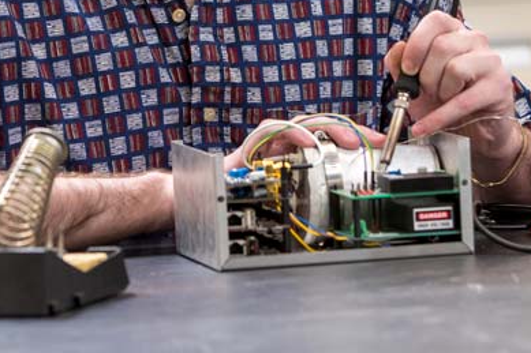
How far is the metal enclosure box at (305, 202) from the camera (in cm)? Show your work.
Opposite edges: (175, 208), (472, 197)
True size ≈ 19.8 cm
Size in pixels = √((472 - 175)² + (208 - 197)²) = 297 px
Focal length ≈ 2660 px
Distance = focal length × true size / size in pixels = 2660 × 19.8 / 297 = 177.3 cm
